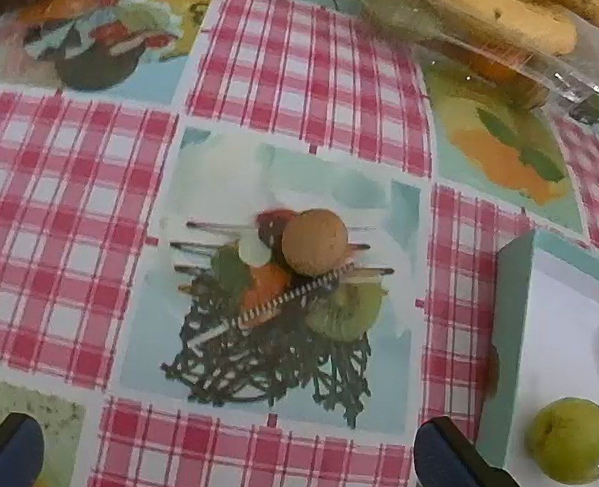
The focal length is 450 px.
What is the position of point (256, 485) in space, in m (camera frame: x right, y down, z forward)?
(-0.013, 0.087, 0.145)

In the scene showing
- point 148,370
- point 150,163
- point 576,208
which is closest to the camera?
point 148,370

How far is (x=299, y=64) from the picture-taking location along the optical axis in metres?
0.227

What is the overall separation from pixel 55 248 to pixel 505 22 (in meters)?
0.263

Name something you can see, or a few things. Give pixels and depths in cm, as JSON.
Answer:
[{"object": "small brown round fruit", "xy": [314, 241], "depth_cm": 16.6}]

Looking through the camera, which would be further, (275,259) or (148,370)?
(275,259)

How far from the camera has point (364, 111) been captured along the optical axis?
22.3cm

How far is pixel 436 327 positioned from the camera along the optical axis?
192 mm

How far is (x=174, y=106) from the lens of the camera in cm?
19.5

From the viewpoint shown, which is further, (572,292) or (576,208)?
(576,208)

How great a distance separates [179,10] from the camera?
0.737 feet

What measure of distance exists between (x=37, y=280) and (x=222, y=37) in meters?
0.157

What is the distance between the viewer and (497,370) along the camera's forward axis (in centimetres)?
17.6

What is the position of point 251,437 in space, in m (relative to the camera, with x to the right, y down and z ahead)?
(-0.016, 0.070, 0.151)

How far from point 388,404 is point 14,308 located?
153 millimetres

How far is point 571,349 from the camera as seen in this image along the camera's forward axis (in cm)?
20.7

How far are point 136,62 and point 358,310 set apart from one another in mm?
159

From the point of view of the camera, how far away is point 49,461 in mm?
126
